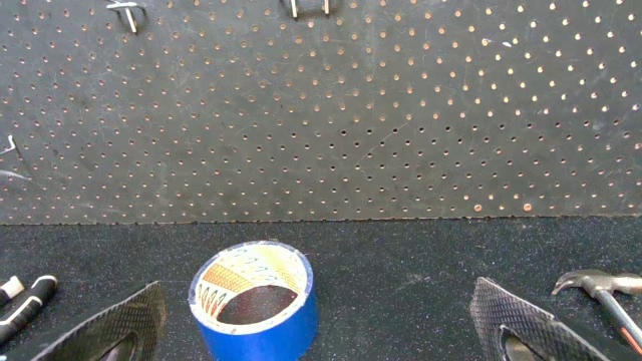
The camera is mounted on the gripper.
From the hand camera's perspective, the tape roll is offset from the gripper centerline by one hundred fifty-three millimetres down.
The gripper's remaining advance to be level with the hammer is one hundred twenty-four millimetres.
The range from the camera to the tape roll is two hundred eighty-eight millimetres.
